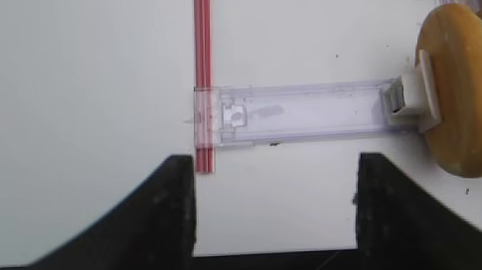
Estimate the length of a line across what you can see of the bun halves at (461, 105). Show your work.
Actual size ≈ 8.5 cm
Edges: (457, 4), (465, 176)
Size in the image = √((465 − 457)² + (176 − 4)²) = 172 px
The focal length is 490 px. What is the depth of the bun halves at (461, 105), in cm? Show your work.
Distance from the camera = focal length × actual size ÷ size in the image = 490 × 8.5 ÷ 172 = 24.2 cm
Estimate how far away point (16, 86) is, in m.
0.316
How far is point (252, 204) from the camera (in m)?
0.296
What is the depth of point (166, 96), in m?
0.314
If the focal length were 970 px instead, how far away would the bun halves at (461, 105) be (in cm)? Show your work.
Distance from the camera = focal length × actual size ÷ size in the image = 970 × 8.5 ÷ 172 = 47.9 cm
